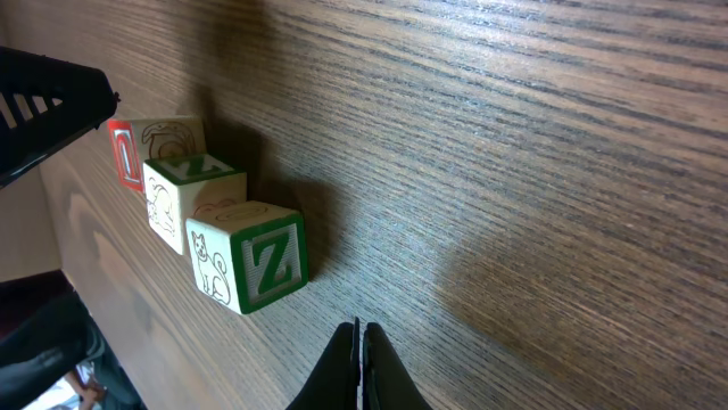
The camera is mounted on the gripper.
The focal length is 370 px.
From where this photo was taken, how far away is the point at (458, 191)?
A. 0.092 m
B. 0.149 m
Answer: A. 0.092 m
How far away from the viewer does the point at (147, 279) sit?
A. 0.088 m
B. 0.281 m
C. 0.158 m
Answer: B. 0.281 m
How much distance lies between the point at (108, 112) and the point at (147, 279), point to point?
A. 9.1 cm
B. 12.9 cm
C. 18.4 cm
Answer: C. 18.4 cm
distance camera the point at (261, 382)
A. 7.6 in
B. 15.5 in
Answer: A. 7.6 in
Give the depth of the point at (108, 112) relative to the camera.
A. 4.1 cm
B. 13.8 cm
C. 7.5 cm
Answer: B. 13.8 cm
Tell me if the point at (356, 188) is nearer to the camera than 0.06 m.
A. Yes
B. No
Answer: B. No
